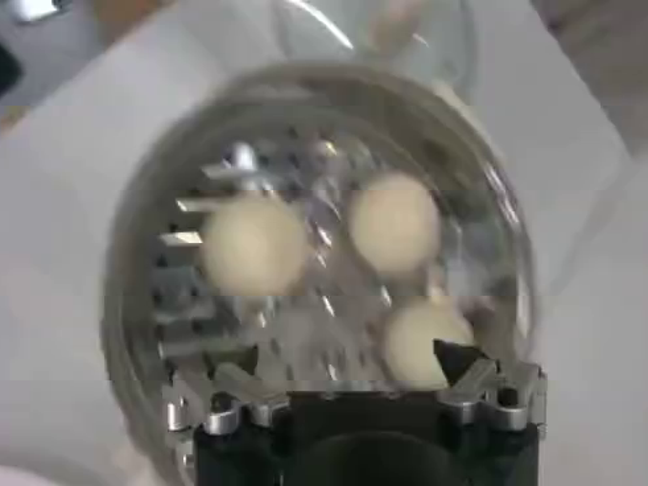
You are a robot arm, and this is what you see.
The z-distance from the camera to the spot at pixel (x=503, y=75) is 24.7 inches.
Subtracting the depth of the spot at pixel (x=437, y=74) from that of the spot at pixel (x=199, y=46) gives -4.5 inches.
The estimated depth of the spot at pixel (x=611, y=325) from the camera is 20.6 inches.
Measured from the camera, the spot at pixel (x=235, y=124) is 12.0 inches away.
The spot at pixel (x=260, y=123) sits 12.6 inches from the camera.
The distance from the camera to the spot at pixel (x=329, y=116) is 13.3 inches.
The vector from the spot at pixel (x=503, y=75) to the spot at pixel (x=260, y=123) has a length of 18.3 inches.
